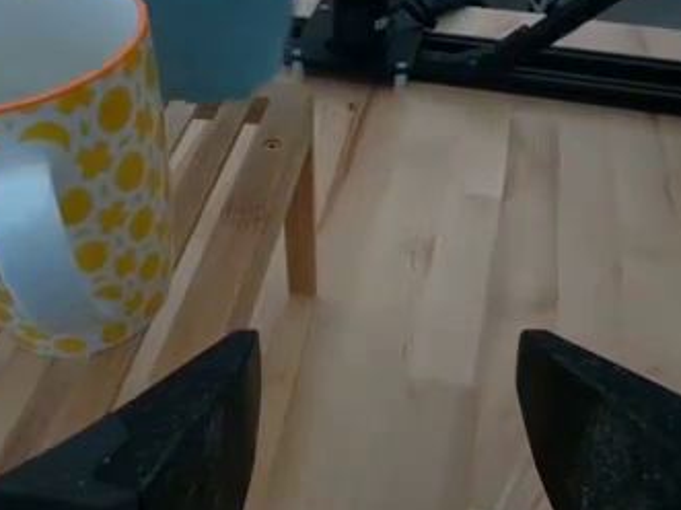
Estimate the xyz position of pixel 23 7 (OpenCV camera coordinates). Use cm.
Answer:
(-9.5, -7.4, 19.7)

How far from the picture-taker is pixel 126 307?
0.706 feet

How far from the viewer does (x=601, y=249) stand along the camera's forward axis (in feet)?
1.668

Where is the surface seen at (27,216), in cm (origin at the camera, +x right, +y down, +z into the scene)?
(-7.1, -0.9, 15.1)

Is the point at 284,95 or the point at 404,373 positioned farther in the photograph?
the point at 404,373

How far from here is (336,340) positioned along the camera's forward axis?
441 mm

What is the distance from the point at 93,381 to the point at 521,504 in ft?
0.812

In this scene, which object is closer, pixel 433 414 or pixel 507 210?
pixel 433 414

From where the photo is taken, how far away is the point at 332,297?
1.532 feet

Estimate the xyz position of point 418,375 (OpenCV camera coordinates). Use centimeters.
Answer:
(4.9, 7.6, 42.3)

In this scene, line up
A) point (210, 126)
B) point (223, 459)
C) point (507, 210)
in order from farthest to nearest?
point (507, 210) → point (210, 126) → point (223, 459)

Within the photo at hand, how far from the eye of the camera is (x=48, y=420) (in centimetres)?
21.5

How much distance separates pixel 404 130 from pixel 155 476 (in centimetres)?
57.2

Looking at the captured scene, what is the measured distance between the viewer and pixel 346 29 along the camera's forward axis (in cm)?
66.2

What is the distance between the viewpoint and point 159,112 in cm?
18.8

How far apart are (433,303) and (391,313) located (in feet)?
0.101

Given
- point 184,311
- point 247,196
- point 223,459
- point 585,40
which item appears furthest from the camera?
point 585,40

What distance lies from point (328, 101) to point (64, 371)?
466mm

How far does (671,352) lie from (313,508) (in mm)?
257

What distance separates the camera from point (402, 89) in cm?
66.3

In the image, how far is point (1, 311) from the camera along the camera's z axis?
203mm

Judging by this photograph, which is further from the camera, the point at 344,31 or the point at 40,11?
the point at 344,31
